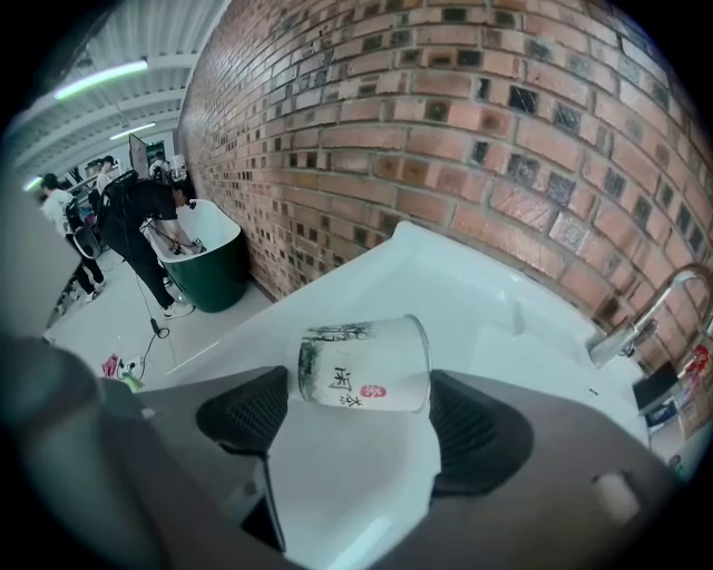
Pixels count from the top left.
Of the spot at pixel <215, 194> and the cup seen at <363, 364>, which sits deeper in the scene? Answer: The spot at pixel <215, 194> is farther.
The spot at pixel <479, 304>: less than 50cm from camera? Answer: Yes.
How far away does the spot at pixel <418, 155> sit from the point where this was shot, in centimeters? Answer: Around 26.9cm.
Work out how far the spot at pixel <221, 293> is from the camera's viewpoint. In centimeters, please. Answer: About 96.5cm.
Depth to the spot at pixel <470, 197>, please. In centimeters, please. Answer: Estimated at 25.3cm.
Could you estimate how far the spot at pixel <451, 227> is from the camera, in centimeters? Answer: I'd estimate 30.0cm.
